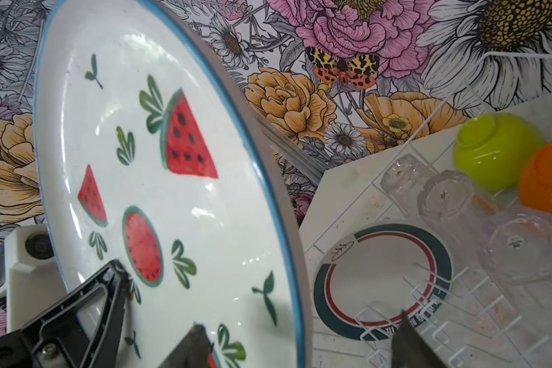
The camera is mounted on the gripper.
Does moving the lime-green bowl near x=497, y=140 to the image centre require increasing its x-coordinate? No.
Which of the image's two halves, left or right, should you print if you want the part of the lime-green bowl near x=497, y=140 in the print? Right.
